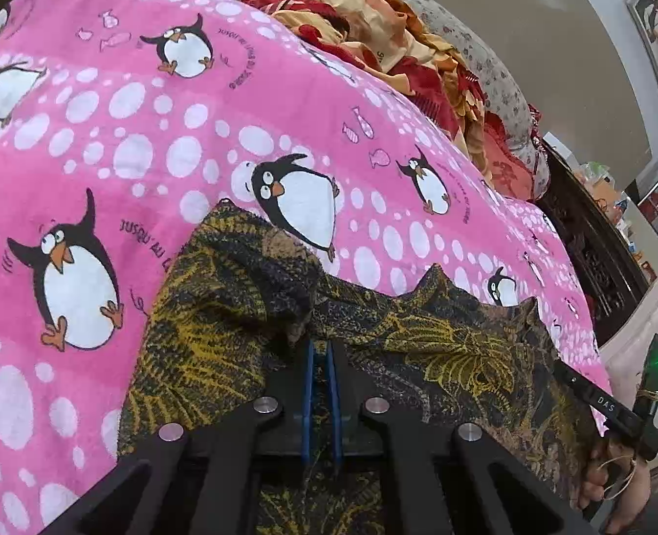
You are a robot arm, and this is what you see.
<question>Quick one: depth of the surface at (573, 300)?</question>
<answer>39.3 cm</answer>
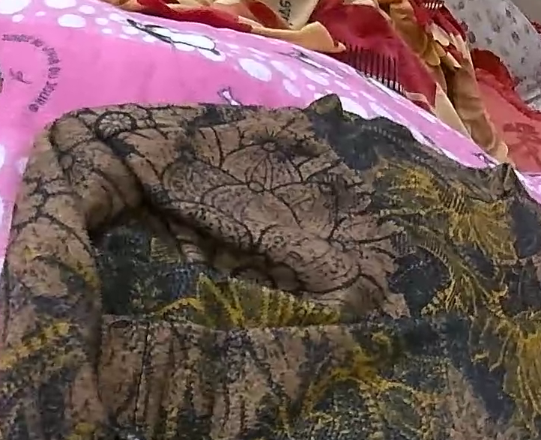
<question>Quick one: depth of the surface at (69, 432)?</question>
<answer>8.2 cm</answer>
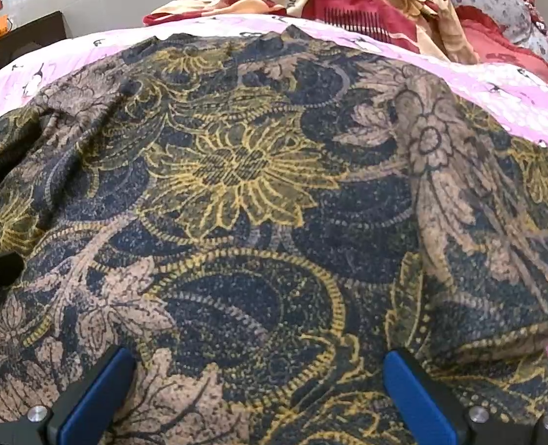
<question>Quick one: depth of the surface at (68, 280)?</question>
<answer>11.4 cm</answer>
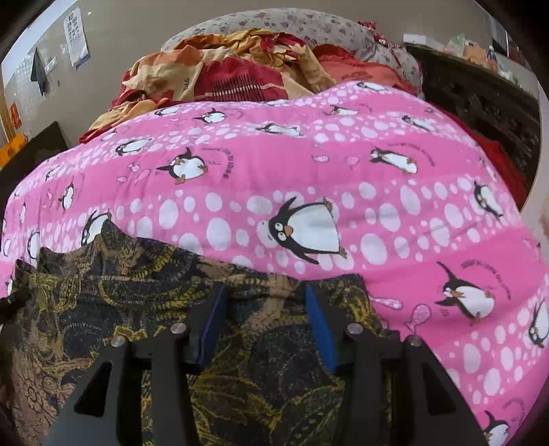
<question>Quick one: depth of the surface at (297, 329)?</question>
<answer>9.7 cm</answer>
